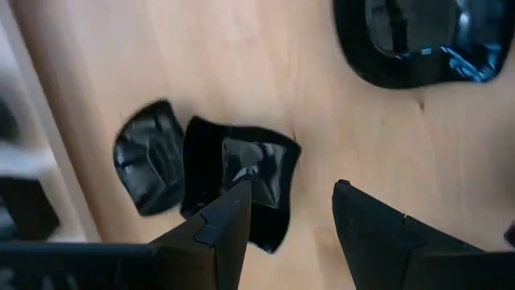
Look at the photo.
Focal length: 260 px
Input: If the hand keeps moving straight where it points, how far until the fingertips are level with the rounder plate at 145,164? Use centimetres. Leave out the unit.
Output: 10.0
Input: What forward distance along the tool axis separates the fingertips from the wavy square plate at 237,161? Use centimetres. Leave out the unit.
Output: 8.8
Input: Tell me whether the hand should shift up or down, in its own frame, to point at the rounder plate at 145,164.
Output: down
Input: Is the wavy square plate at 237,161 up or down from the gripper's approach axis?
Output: down
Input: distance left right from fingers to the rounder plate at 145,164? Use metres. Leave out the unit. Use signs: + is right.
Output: -0.105
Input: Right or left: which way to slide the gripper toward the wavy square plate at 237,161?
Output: left
